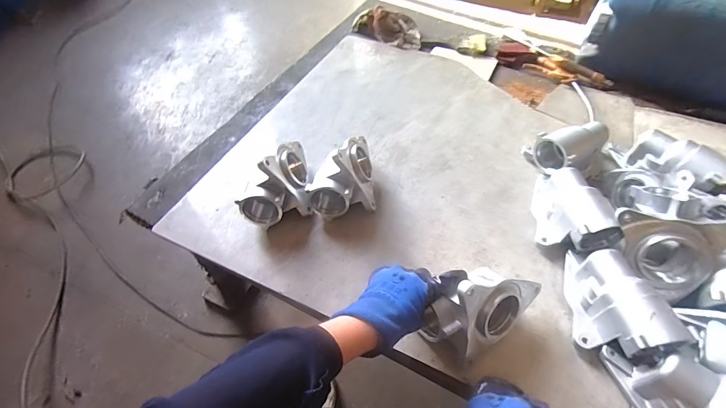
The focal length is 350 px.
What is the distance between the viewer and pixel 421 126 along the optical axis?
0.782 metres

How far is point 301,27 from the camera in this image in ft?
5.973

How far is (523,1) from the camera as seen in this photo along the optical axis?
2006 mm

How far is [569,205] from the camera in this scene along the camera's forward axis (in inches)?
22.18

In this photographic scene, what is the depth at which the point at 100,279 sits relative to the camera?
1.004 m

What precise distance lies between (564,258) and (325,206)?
0.409 metres

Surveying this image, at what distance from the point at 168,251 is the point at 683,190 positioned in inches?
47.00

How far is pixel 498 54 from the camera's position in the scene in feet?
3.102

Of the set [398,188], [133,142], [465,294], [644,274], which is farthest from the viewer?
[133,142]

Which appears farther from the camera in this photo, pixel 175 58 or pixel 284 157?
pixel 175 58

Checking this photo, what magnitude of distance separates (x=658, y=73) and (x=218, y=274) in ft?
3.918

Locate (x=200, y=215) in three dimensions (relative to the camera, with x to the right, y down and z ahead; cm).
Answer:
(-30.1, 2.2, 64.0)

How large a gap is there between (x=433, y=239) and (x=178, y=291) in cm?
78.7

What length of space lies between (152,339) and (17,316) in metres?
0.406

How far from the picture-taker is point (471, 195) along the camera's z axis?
0.669 metres

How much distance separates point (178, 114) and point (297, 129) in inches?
33.87

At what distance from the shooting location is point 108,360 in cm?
90.5

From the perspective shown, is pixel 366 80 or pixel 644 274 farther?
pixel 366 80

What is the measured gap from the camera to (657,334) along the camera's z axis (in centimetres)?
41.7

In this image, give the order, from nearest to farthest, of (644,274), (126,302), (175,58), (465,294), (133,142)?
(465,294)
(644,274)
(126,302)
(133,142)
(175,58)

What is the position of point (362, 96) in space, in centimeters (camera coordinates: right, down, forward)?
(-0.2, -26.4, 84.6)

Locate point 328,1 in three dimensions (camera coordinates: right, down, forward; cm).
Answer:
(-19.5, -115.4, 197.3)
